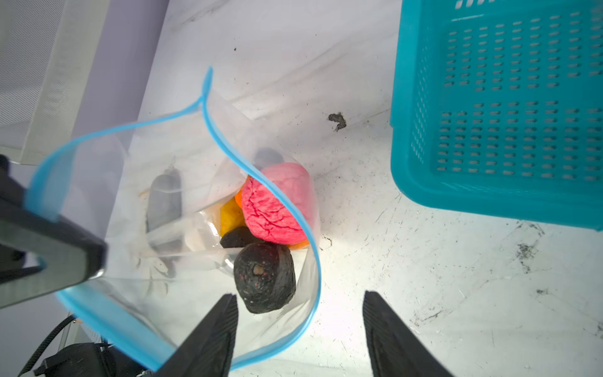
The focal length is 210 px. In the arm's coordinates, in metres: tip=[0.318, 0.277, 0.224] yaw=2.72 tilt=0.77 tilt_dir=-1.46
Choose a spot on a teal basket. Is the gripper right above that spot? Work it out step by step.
Teal basket: at (497, 102)
Going straight down, the gripper lands at: (365, 249)
Error right in the image ~ 0.153 m
Error up in the image ~ 0.159 m
Image right, in the arm's axes = (cos(yaw), sin(yaw)) = (cos(2.72), sin(2.72)) = (-0.912, 0.409)
Image up, in the arm's axes = (-sin(yaw), cos(yaw)) = (-0.409, -0.912)
Move = error right * image right + error up * image up = 0.153 * (-0.912, 0.409) + 0.159 * (-0.409, -0.912) = (-0.205, -0.082) m
Target = tip + move = (0.318, 0.277) + (-0.205, -0.082) = (0.113, 0.195) m
Distance to move = sqrt((-0.205)**2 + (-0.082)**2) = 0.221 m
Lined up (within 0.02 m)? 0.221 >= 0.02, so no
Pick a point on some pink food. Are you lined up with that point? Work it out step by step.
Pink food: at (273, 225)
Going straight down, the gripper lands at: (365, 249)
Error right in the image ~ -0.043 m
Error up in the image ~ 0.031 m
Image right, in the arm's axes = (cos(yaw), sin(yaw)) = (cos(2.72), sin(2.72)) = (-0.912, 0.409)
Image up, in the arm's axes = (-sin(yaw), cos(yaw)) = (-0.409, -0.912)
Move = error right * image right + error up * image up = -0.043 * (-0.912, 0.409) + 0.031 * (-0.409, -0.912) = (0.027, -0.046) m
Target = tip + move = (0.318, 0.277) + (0.027, -0.046) = (0.345, 0.231) m
Distance to move = sqrt(0.027**2 + (-0.046)**2) = 0.053 m
Lined up (within 0.02 m)? 0.053 >= 0.02, so no
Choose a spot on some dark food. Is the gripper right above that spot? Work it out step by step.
Dark food: at (264, 272)
Going straight down, the gripper lands at: (365, 249)
Error right in the image ~ -0.053 m
Error up in the image ~ -0.002 m
Image right, in the arm's axes = (cos(yaw), sin(yaw)) = (cos(2.72), sin(2.72)) = (-0.912, 0.409)
Image up, in the arm's axes = (-sin(yaw), cos(yaw)) = (-0.409, -0.912)
Move = error right * image right + error up * image up = -0.053 * (-0.912, 0.409) + (-0.002) * (-0.409, -0.912) = (0.049, -0.020) m
Target = tip + move = (0.318, 0.277) + (0.049, -0.020) = (0.367, 0.257) m
Distance to move = sqrt(0.049**2 + (-0.020)**2) = 0.053 m
Lined up (within 0.02 m)? 0.053 >= 0.02, so no
